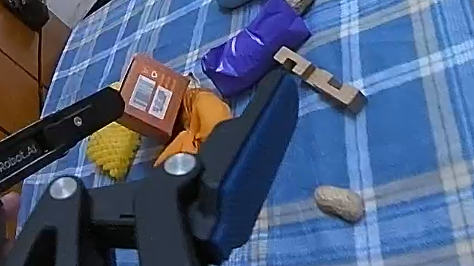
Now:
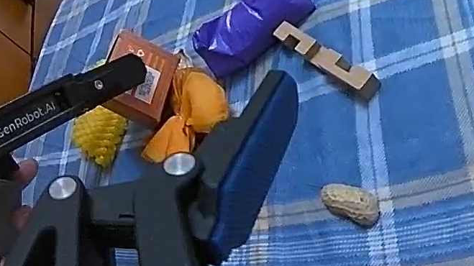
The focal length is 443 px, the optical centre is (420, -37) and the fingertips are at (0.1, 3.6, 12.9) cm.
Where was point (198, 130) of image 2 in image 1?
[203, 139]
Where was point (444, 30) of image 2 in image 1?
[423, 52]
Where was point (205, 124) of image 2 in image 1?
[208, 131]
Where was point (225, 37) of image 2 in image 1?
[230, 60]
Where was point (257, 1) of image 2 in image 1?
[259, 28]
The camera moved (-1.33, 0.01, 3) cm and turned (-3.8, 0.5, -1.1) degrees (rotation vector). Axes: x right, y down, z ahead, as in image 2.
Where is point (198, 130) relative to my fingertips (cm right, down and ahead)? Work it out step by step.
Same point in image 1: (203, 139)
Lens distortion: too large to triangulate
Depth: about 21.1 cm
Right of the camera: about -12.4 cm
Down from the camera: about 9.3 cm
Offset = (right, down, depth) - fingertips = (-12.4, 9.3, 21.1) - (0.1, 3.6, 12.9) = (-12.5, 5.7, 8.2) cm
Is that point where the fingertips would close? no
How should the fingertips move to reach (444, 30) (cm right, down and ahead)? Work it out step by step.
Same point in image 1: (423, 52)
Lens distortion: small
Without the rotation = (423, 52) rotated by (3.8, -0.5, 1.1) degrees = (418, 22)
Disparity in x = 418 - 444 = -26 px
Pixels from centre = 418 - 420 = -2 px
Depth = (focal length * move right - pixels from centre * move ahead) / disparity = (443 * (-1.33) - (-2) * 3) / (-26) = (-589.19 - (-6)) / (-26) = -583.19 / (-26) = 22.4 cm
Right of the camera = (x - centre x) * depth / focal length = (444 - 420) * 22.4 / 443 = 1.2 cm
Down from the camera = (y - centre y) * depth / focal length = (30 - (-37)) * 22.4 / 443 = 3.4 cm
Offset = (right, down, depth) - fingertips = (1.2, 3.4, 22.4) - (0.1, 3.6, 12.9) = (1.1, -0.2, 9.5) cm
Is that point where the fingertips would close? no
